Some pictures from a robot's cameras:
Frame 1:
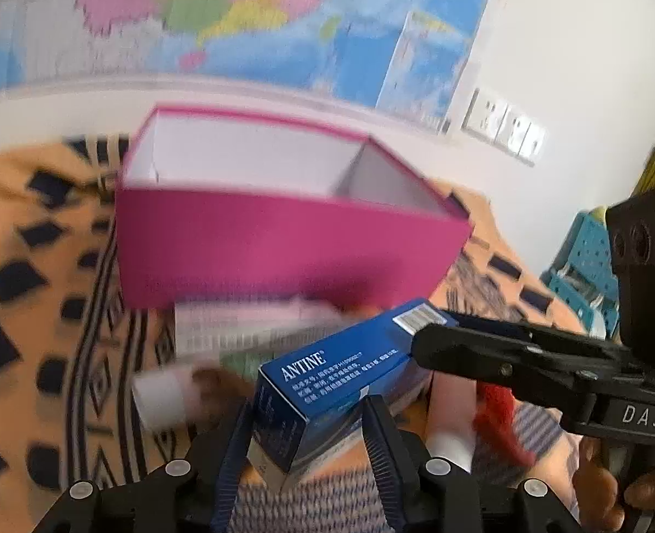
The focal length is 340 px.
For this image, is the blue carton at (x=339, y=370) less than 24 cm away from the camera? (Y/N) Y
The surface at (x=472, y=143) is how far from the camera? 56.6 cm
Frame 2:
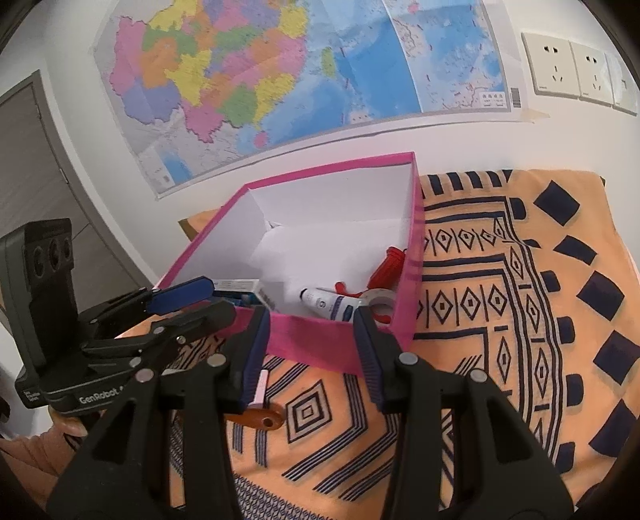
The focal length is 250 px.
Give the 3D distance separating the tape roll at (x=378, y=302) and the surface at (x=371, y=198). 16.6 cm
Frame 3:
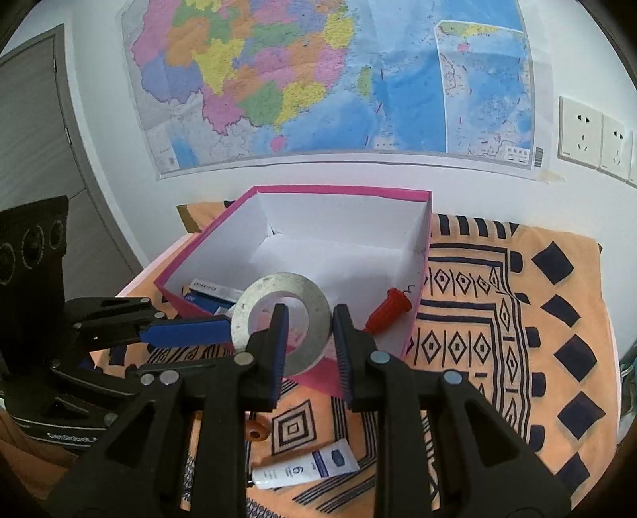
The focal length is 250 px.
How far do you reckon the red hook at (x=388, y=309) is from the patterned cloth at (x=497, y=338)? 14.5 cm
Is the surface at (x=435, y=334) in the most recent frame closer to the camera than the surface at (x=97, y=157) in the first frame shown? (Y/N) Y
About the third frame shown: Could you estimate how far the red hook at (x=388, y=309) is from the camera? 26.4 cm
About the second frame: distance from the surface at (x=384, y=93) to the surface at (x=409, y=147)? 8.6 cm
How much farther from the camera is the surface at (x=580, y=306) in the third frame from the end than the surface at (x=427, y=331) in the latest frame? 52.7 cm
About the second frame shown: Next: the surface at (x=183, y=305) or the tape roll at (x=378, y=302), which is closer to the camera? the surface at (x=183, y=305)
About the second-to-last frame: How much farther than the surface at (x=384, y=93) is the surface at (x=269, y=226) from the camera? 19.4 cm
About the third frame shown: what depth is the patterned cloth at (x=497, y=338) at 21.0 cm
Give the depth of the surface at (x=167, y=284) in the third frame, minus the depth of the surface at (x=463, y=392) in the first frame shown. 6.4 cm
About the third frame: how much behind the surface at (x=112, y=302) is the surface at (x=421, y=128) 14.2 cm
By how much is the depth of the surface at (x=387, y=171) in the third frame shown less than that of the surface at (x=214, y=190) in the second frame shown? 21.1 cm
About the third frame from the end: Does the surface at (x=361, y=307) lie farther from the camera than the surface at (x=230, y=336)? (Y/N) Y
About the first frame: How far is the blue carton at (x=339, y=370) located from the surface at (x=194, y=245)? 14.2 cm
